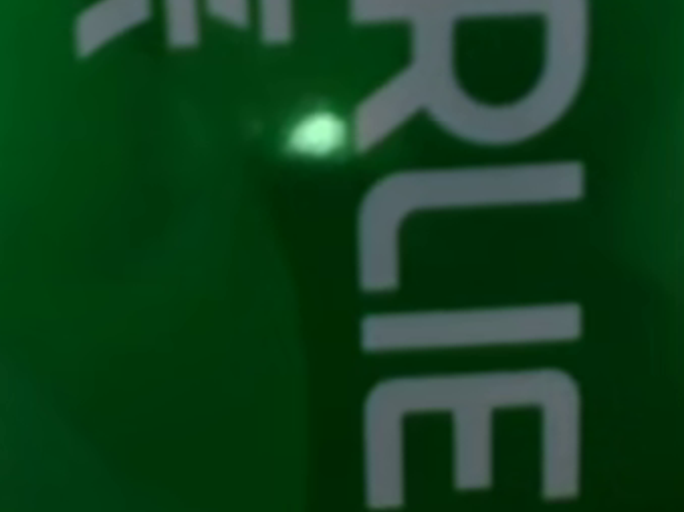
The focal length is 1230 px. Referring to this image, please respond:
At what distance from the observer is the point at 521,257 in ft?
0.282

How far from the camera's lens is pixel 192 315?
85 millimetres

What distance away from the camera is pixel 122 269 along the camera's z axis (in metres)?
0.084

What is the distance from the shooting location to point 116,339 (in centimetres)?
8.5

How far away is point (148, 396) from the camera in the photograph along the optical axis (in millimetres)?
86
